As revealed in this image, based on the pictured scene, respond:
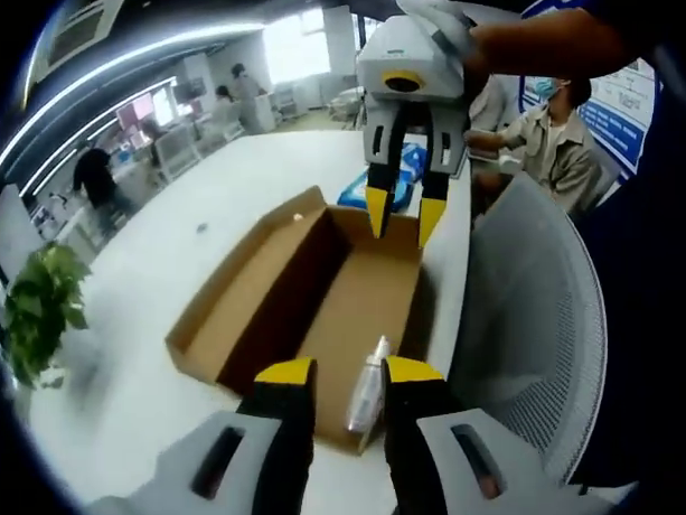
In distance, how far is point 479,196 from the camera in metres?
0.972

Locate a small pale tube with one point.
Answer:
(368,392)

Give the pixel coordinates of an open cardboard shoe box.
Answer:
(358, 284)

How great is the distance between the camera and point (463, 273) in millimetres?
348

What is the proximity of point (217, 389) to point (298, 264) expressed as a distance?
0.604 feet

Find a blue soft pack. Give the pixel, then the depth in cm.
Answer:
(356,192), 47.5 cm

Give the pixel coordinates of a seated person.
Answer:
[558, 156]

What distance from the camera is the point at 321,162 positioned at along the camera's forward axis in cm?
69.3

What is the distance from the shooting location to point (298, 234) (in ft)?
1.128

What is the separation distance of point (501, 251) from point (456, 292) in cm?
10.2

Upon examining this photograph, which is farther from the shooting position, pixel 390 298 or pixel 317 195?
pixel 317 195

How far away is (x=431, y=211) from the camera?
18.3 centimetres

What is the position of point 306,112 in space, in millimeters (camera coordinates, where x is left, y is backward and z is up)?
(823, -4397, 3131)

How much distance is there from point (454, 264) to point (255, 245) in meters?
0.354

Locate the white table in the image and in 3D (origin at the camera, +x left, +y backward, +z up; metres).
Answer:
(163, 234), at (0.536, -0.555, 0.066)

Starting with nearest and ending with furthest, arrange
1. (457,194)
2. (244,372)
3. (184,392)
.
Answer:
(244,372), (184,392), (457,194)

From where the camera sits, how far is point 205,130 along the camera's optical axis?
102.94 inches

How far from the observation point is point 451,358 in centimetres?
26.0

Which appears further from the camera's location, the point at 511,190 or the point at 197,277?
the point at 197,277

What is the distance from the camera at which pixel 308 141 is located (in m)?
0.862

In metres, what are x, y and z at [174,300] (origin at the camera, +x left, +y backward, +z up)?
(0.339, -0.380, -0.087)

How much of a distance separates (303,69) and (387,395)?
551.4 cm
